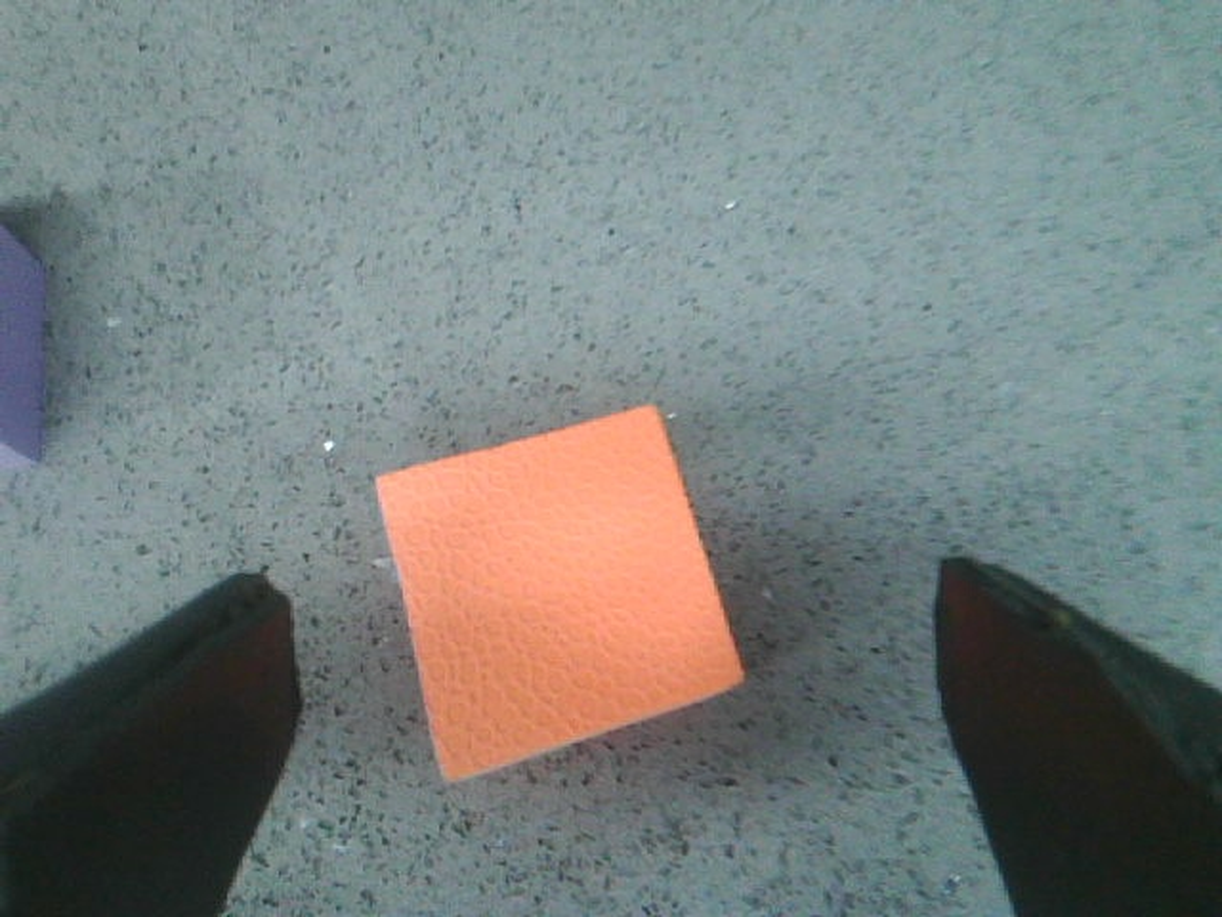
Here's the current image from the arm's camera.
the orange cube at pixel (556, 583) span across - 6 cm
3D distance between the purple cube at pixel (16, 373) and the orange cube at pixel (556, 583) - 15 cm
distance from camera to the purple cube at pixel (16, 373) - 24 cm
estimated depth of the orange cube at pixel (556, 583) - 19 cm
